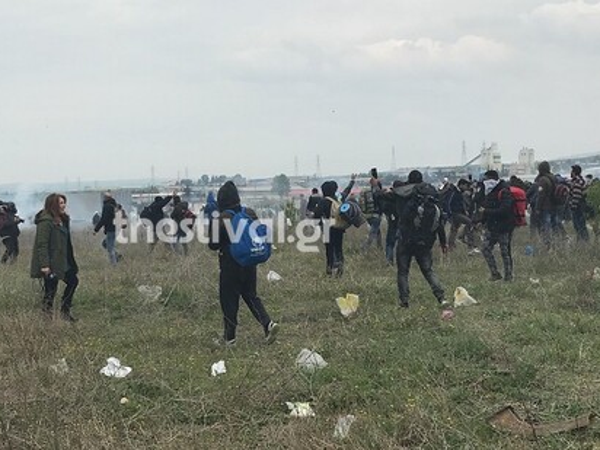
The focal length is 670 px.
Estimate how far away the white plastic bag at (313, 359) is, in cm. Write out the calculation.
Opposite edges: (296, 355), (326, 366)
True span ≈ 23.5 cm
Span in the image = √((326 - 296)² + (366 - 355)²) = 32 px
Depth = focal length × true span / span in the image = 670 × 23.5 / 32 = 492.0 cm
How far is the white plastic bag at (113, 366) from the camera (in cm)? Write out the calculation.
Opposite edges: (106, 359), (130, 373)
True span ≈ 21.3 cm
Span in the image = √((130 - 106)² + (373 - 359)²) = 28 px
Depth = focal length × true span / span in the image = 670 × 21.3 / 28 = 509.7 cm
